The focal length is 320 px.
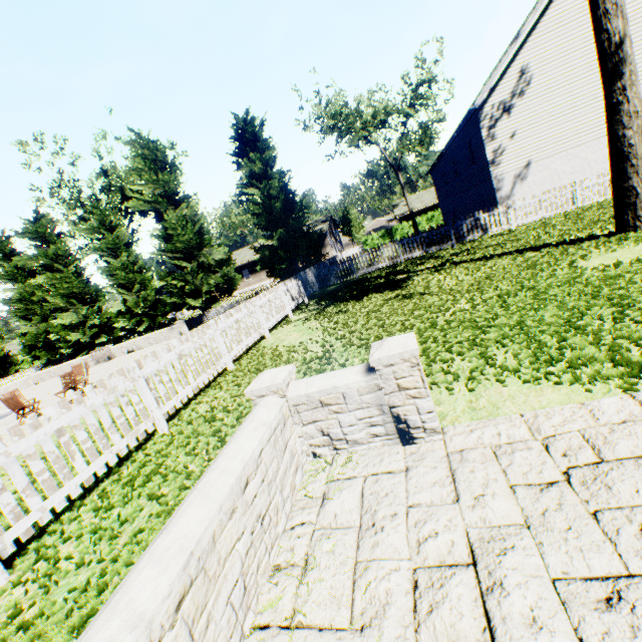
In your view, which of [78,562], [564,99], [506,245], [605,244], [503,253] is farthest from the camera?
[564,99]

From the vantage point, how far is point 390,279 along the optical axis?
1285cm

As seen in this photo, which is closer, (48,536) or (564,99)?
(48,536)

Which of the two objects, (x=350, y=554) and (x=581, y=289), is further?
(x=581, y=289)

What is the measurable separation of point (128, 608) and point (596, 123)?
21512 mm

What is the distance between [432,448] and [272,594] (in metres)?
1.72

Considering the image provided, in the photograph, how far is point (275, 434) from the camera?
2967 mm

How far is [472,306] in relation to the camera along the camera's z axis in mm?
6422

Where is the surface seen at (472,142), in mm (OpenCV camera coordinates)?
(8226, -9638, 17375)

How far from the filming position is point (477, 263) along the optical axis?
10250 mm

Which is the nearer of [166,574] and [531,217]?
[166,574]

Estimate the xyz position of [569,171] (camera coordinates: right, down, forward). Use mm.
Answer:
(11892, -7183, 15375)

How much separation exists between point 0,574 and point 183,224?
21.7 m

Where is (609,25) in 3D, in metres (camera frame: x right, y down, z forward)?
(5.97, -6.12, 6.65)

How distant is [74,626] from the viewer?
8.27 ft

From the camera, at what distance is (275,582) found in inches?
89.1

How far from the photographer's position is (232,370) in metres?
8.23

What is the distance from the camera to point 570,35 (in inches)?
552

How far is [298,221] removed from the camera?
21.0 metres

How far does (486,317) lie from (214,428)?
5.01 metres

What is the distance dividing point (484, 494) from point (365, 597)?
1.08 m

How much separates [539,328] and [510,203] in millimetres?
13221

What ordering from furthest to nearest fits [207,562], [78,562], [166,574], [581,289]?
[581,289] → [78,562] → [207,562] → [166,574]
